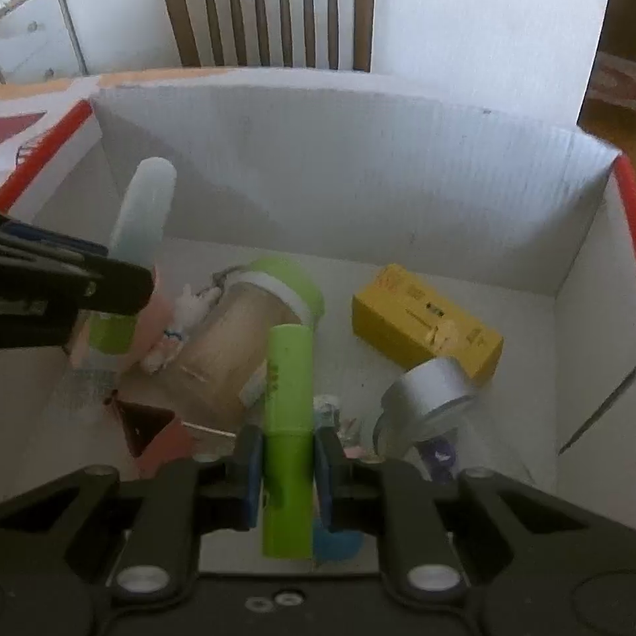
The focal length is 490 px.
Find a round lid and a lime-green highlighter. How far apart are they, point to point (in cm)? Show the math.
Round lid: pixel (284, 269), depth ≈ 23.3 cm
Lime-green highlighter: pixel (287, 409), depth ≈ 13.4 cm
Offset in the image plane ≈ 4.9 cm
Depth offset = 23.3 − 13.4 = 9.9 cm
Straight-line distance = √(offset in the image plane² + depth offset²) = √(4.9² + 9.9²) = 11.0 cm
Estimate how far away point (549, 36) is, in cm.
86.9
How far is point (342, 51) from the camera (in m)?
1.010
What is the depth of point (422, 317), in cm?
22.7
